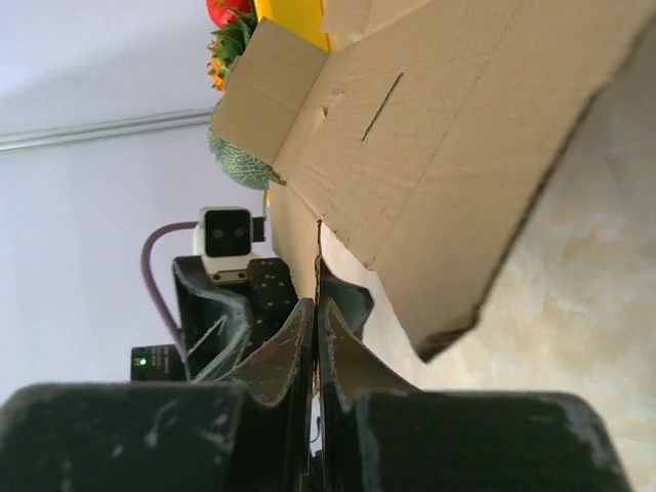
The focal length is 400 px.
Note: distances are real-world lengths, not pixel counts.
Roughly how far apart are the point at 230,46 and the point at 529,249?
0.40 meters

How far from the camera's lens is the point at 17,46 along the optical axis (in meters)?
0.64

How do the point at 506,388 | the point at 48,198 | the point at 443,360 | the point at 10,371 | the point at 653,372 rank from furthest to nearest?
the point at 48,198 > the point at 10,371 > the point at 443,360 > the point at 506,388 > the point at 653,372

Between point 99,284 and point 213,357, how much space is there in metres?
0.77

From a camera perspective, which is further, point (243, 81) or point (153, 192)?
point (153, 192)

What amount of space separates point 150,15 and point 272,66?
49.4 cm

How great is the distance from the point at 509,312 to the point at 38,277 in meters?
0.98

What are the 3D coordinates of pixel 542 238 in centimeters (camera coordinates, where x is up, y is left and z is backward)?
(0.5, -9.4, -17.5)

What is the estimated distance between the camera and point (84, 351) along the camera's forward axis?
2.823ft

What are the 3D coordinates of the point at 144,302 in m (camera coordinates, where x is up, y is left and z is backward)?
(-0.120, 0.413, -0.898)

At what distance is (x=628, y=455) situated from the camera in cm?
15.6

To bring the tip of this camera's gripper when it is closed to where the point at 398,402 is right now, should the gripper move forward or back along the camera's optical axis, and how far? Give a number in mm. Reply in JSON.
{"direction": "back", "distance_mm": 116}

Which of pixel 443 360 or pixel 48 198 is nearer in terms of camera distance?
pixel 443 360

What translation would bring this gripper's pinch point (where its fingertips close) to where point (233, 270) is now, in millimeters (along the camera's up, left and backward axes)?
(3, 73, -175)

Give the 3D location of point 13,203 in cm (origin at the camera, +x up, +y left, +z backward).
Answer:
(10.2, 69.7, -88.0)

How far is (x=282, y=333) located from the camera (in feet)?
0.34

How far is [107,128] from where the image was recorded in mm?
921

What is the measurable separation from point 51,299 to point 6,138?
362 mm

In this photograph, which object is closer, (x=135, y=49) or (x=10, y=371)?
(x=135, y=49)

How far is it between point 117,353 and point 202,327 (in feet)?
2.40

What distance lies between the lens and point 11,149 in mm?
891

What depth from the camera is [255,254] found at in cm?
35.2

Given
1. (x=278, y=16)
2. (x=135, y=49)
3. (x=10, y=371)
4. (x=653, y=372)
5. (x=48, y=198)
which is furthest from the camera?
(x=48, y=198)

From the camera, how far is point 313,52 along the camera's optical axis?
307mm

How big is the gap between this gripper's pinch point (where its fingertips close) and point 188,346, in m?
0.15

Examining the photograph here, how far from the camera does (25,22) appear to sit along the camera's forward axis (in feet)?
1.98

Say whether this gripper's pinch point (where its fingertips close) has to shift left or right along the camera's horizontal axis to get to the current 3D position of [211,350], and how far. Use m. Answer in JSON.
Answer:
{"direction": "left", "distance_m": 0.069}
